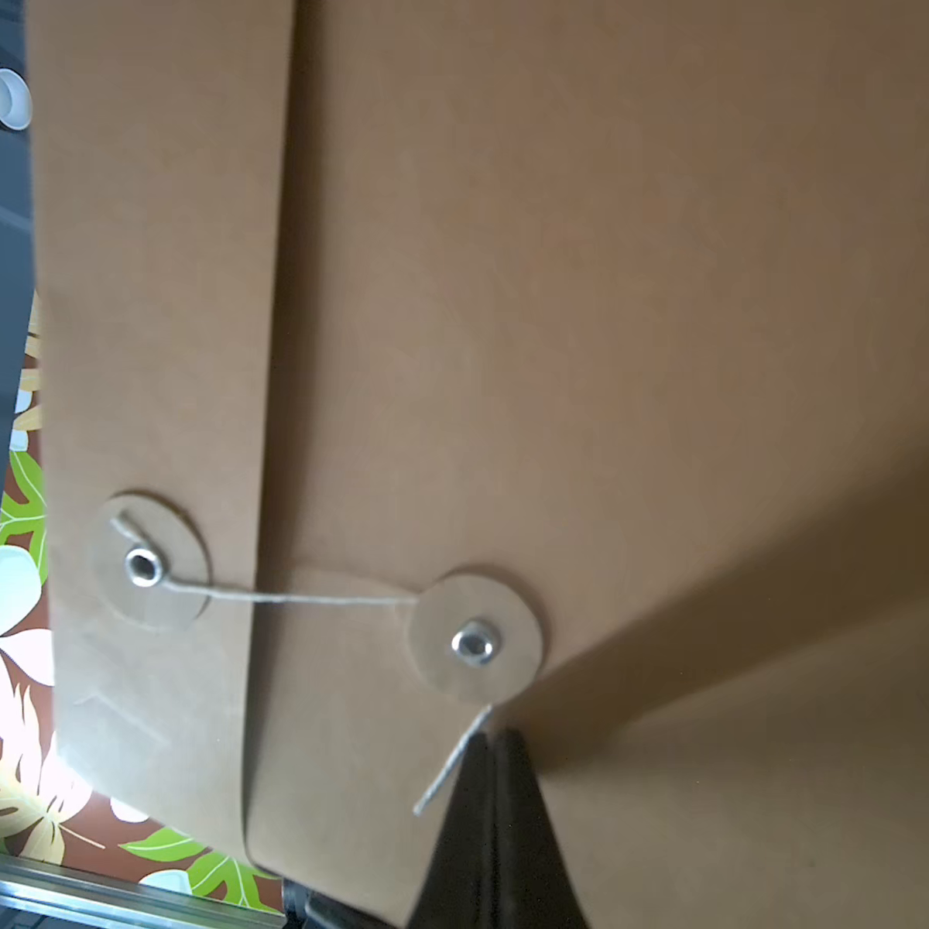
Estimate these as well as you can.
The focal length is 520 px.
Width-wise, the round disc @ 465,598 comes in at one inch.
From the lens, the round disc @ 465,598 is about three inches away.
